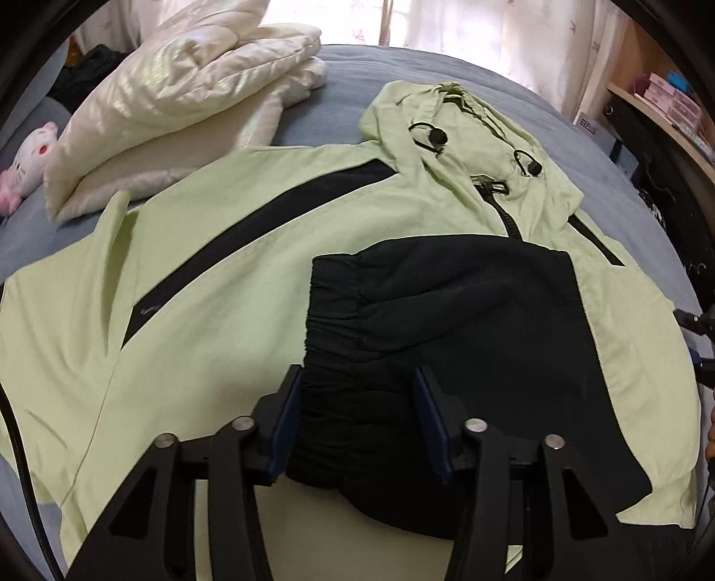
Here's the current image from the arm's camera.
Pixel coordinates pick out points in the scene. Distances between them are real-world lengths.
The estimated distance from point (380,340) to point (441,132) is 19.3 cm.
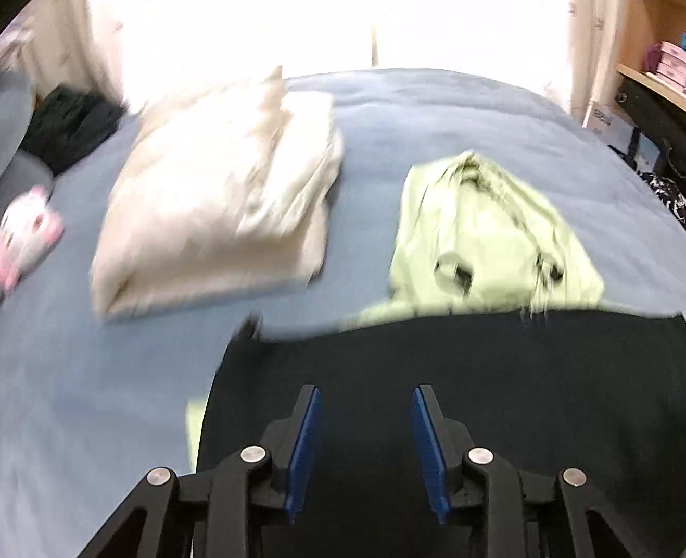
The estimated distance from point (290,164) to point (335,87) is 60.3 cm.
